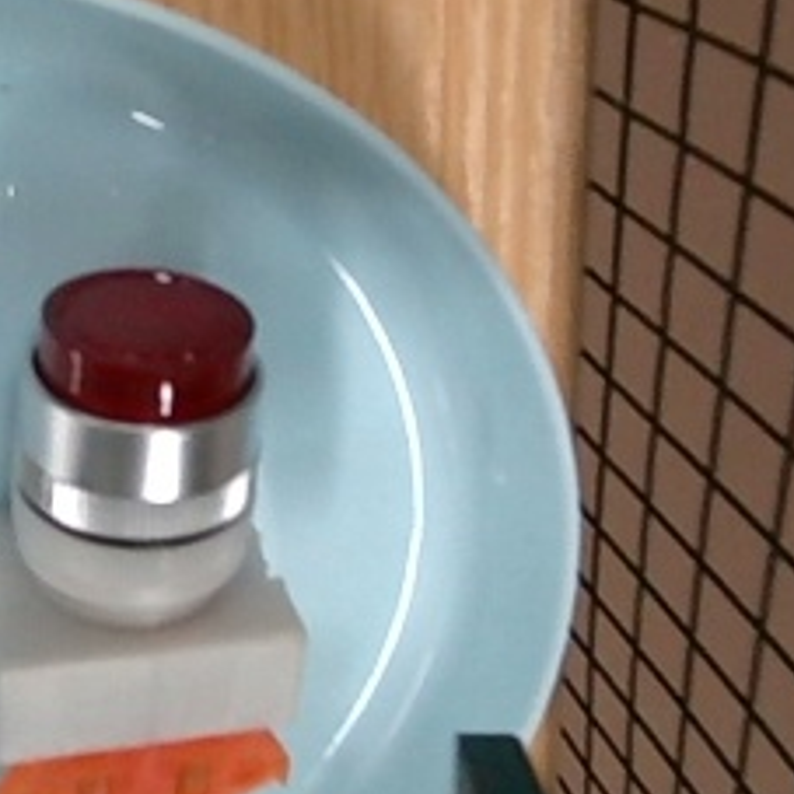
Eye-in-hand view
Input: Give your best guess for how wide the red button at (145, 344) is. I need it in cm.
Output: 2.2 cm.
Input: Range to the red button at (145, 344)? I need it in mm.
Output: 140 mm.
